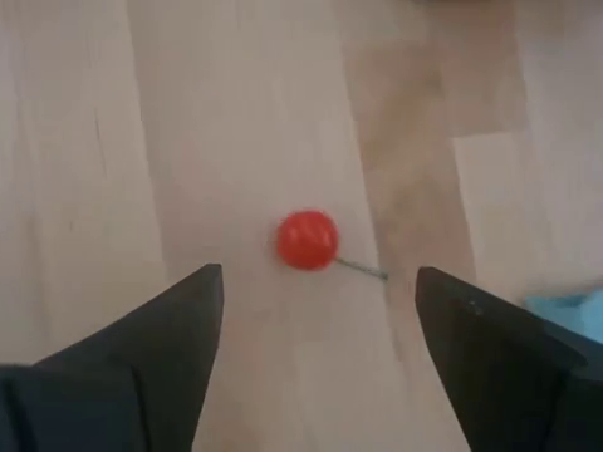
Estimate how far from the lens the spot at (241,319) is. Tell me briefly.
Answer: The range from the camera to the spot at (241,319) is 0.170 metres.
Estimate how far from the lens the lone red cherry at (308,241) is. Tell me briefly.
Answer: The range from the camera to the lone red cherry at (308,241) is 0.170 metres.
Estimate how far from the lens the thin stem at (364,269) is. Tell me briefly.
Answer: The range from the camera to the thin stem at (364,269) is 0.185 metres.
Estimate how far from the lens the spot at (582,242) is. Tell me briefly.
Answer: The range from the camera to the spot at (582,242) is 0.214 metres.
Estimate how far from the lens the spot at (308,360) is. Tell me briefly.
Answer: The range from the camera to the spot at (308,360) is 0.174 metres.
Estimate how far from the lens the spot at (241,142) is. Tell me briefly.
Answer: The range from the camera to the spot at (241,142) is 0.180 metres.
